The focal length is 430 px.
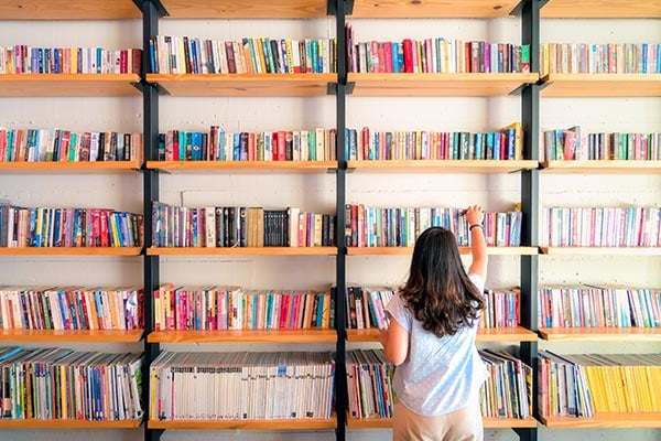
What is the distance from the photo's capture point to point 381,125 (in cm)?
225

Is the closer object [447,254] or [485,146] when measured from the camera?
[447,254]

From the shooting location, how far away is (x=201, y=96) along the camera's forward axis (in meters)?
2.23

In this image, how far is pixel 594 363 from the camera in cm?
211

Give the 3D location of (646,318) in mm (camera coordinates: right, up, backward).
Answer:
(1522, -470, -2062)

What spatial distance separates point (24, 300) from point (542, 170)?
2541 millimetres

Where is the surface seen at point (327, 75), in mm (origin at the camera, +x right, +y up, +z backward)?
(-12, 655, -1935)

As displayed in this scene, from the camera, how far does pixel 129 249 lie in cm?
194

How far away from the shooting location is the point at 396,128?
2248 millimetres

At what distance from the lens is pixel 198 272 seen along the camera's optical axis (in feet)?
7.39

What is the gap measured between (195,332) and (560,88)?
211 cm

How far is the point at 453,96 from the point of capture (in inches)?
88.0

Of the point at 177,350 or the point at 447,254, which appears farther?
the point at 177,350

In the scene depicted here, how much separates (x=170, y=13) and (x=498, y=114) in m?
1.78

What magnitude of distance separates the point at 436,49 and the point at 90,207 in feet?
6.28

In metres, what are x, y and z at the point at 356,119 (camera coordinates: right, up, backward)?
(0.14, 0.53, -2.24)

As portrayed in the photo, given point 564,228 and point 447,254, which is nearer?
point 447,254

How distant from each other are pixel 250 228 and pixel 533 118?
1430mm

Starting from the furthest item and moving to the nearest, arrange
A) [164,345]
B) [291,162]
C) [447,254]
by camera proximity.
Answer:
[164,345] → [291,162] → [447,254]

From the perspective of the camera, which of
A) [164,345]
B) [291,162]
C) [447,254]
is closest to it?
[447,254]

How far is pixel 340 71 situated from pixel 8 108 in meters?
1.76

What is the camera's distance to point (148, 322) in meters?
2.01

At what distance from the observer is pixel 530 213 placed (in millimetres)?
2029
